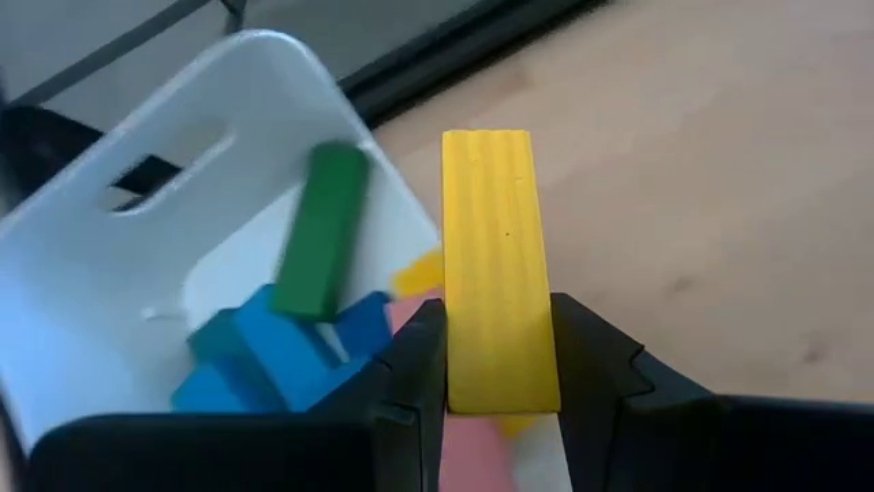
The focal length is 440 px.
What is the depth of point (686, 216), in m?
0.179
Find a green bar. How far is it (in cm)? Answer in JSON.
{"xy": [321, 233], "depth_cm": 18.4}
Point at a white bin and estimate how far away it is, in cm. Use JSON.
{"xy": [165, 193], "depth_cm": 17.2}
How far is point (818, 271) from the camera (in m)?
0.167
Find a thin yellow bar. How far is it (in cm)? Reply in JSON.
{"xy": [501, 267], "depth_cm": 9.9}
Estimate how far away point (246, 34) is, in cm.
13.6
